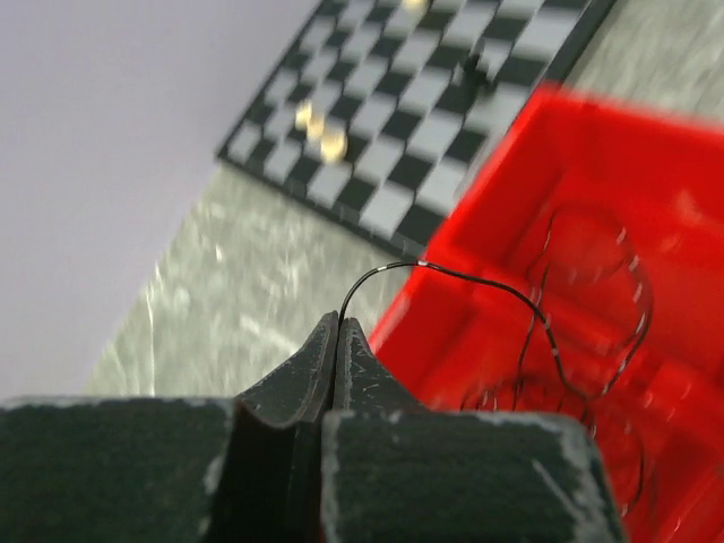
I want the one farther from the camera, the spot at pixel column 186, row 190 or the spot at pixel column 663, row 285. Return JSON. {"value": "spot at pixel column 186, row 190"}
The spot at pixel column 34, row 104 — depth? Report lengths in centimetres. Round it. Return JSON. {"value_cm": 38}
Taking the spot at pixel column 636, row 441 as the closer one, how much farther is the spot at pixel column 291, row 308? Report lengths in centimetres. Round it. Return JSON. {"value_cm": 16}
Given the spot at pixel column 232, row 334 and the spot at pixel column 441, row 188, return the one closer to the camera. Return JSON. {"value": "spot at pixel column 441, row 188"}
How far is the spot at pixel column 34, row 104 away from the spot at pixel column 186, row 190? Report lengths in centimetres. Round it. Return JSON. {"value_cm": 16}
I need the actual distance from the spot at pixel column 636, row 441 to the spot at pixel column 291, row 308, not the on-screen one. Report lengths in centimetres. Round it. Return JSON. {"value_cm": 27}
